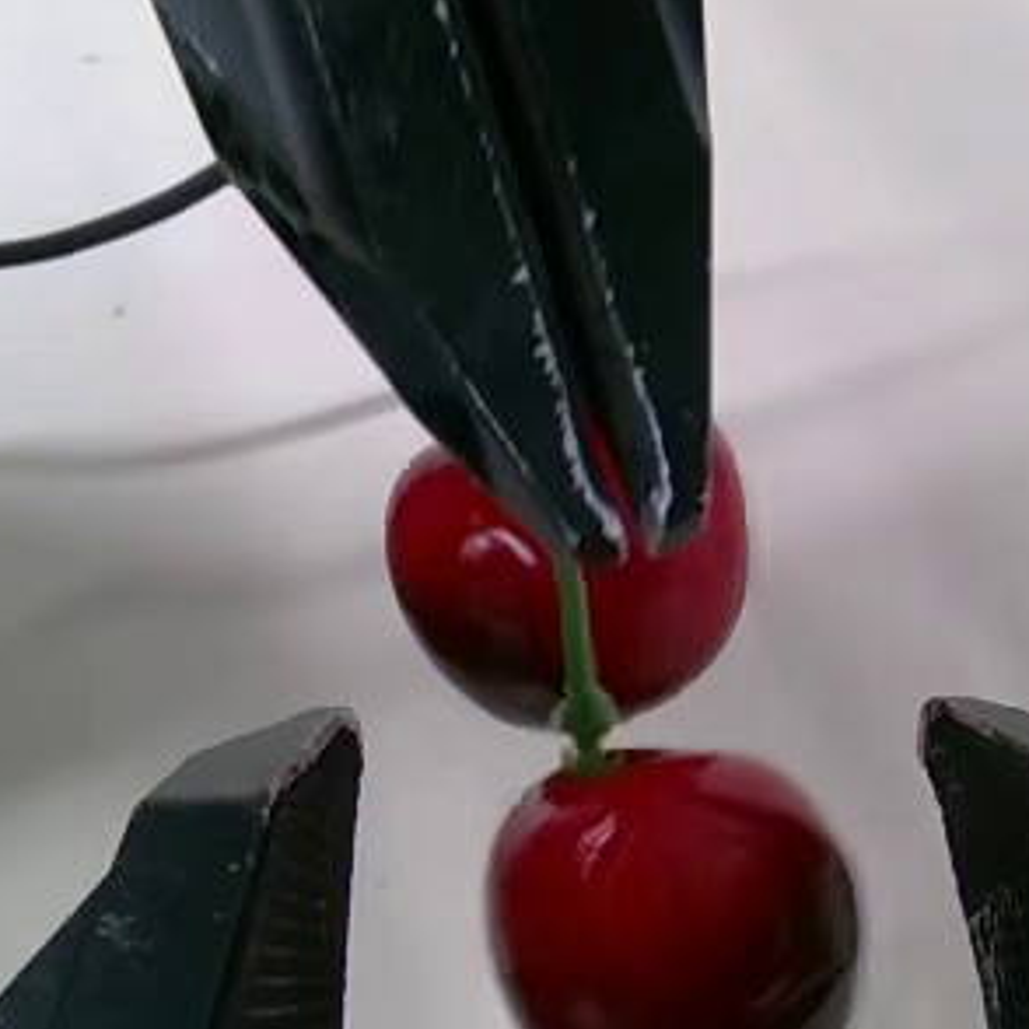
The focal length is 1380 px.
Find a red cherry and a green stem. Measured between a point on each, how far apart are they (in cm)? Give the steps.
Red cherry: at (673, 890), depth ~ 8.6 cm
Green stem: at (586, 715), depth ~ 9.9 cm
Offset in the image plane ~ 1.1 cm
Depth offset = 9.9 - 8.6 = 1.3 cm
Total distance = sqrt(offset in the image plane**2 + depth offset**2) = sqrt(1.1**2 + 1.3**2) = 1.7 cm
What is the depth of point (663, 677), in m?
0.104
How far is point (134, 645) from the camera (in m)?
0.295
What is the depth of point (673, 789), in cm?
8.8
